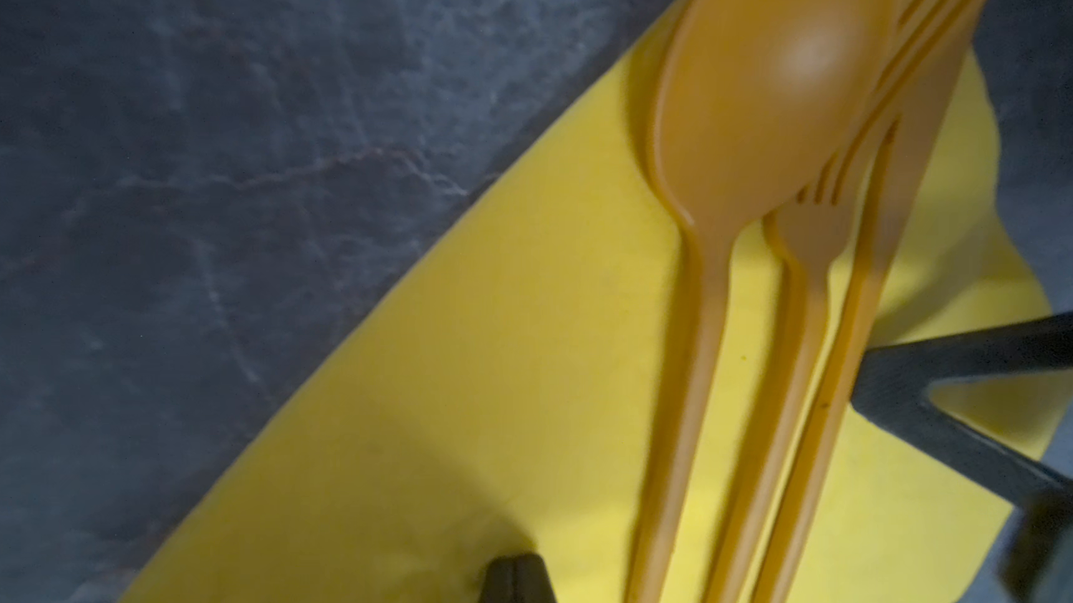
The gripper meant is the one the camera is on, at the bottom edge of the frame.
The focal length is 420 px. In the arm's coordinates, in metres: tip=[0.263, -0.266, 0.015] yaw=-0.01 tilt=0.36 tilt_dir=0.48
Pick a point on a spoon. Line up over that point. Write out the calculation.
Spoon: at (763, 99)
Where the gripper would land: (501, 582)
Gap right in the image ~ 0.045 m
Gap up in the image ~ 0.092 m
Image right, in the arm's axes = (cos(yaw), sin(yaw)) = (cos(-0.01), sin(-0.01)) = (1.000, -0.010)
Image up, in the arm's axes = (-sin(yaw), cos(yaw)) = (0.010, 1.000)
Move = gap right * image right + gap up * image up = 0.045 * (1.000, -0.010) + 0.092 * (0.010, 1.000) = (0.046, 0.092) m
Goal = tip + move = (0.263, -0.266) + (0.046, 0.092) = (0.309, -0.174) m
Length of the move = sqrt(0.046**2 + 0.092**2) = 0.103 m
Lined up before the move (within 0.02 m)? 0.103 >= 0.02, so no
